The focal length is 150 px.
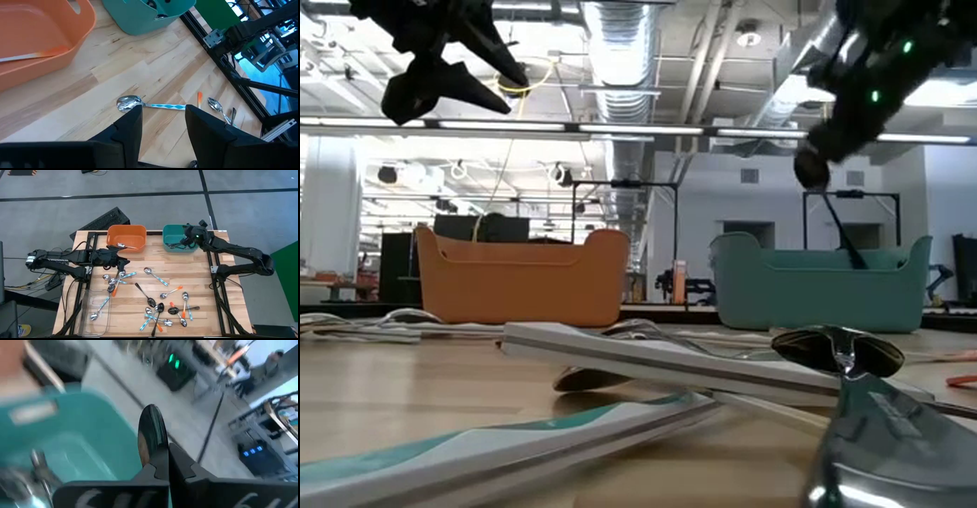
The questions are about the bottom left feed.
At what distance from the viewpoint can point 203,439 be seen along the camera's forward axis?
93.36 inches

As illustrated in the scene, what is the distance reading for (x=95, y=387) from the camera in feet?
5.204

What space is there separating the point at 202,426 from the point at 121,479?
2.505 m

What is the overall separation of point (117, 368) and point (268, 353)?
3454 mm

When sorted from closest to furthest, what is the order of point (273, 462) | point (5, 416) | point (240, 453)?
point (5, 416)
point (273, 462)
point (240, 453)

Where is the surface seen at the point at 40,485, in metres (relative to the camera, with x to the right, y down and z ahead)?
(-0.170, 0.092, 0.228)

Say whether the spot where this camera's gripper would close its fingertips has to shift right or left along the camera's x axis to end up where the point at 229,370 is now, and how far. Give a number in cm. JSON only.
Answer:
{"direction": "right", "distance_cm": 110.2}

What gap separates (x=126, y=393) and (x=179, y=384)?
1090 millimetres

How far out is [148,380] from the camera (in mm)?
2378

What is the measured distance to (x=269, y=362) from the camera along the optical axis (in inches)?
132.99

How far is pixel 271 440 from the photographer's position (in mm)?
2681

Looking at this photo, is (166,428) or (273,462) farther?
(273,462)

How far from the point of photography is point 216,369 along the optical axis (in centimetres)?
228.7

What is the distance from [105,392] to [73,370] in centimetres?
88.3

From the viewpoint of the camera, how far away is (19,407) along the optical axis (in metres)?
0.182

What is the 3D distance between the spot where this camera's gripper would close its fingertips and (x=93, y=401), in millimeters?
191

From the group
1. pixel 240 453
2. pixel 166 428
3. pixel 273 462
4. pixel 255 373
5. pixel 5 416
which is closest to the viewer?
pixel 5 416

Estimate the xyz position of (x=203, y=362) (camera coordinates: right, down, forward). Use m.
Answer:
(0.811, -0.955, 2.295)

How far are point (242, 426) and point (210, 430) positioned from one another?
0.608 meters

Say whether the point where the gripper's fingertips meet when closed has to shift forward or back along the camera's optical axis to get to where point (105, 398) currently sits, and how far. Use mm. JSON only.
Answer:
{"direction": "forward", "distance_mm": 144}

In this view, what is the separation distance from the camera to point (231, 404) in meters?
4.405

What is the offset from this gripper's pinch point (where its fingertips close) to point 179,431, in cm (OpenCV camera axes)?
(37.6, 7.2, 195.7)

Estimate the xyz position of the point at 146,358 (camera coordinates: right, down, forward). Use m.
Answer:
(-0.070, -1.198, 2.704)

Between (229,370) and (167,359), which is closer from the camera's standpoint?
(229,370)

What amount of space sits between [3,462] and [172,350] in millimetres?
2589

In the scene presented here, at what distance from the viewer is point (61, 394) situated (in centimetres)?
22.0

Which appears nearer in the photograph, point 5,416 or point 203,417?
point 5,416
